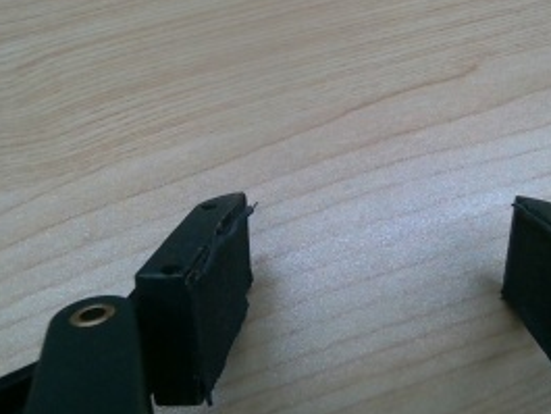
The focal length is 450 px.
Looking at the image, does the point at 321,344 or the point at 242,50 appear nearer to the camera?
the point at 321,344

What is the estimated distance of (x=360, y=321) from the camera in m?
0.102

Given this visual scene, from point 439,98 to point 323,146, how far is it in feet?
0.130

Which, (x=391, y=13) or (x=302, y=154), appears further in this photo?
(x=391, y=13)

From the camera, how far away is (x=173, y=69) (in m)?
0.147

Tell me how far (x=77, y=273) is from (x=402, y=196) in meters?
0.083

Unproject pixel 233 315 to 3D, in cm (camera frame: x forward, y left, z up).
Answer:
(8.6, 0.7, -2.0)

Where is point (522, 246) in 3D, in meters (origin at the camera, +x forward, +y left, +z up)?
(0.078, -0.046, -0.007)

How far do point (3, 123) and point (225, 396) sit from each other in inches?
4.12

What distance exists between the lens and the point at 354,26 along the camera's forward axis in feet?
0.492

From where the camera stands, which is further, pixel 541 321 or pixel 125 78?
pixel 125 78

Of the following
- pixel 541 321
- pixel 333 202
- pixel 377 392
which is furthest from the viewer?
pixel 333 202

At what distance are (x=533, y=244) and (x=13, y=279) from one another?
0.116 metres

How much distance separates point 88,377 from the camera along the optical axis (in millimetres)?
56

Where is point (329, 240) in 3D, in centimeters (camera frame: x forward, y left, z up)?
(11.2, -1.4, -0.8)

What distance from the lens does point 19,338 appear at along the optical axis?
109 mm

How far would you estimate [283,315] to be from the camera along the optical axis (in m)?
0.105

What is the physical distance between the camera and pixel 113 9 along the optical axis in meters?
0.165

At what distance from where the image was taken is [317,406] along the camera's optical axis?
0.309 ft

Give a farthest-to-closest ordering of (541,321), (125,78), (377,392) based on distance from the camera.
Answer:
(125,78) → (377,392) → (541,321)

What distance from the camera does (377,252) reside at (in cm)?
10.9

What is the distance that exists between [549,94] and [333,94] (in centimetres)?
6.6

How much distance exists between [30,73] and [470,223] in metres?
0.141
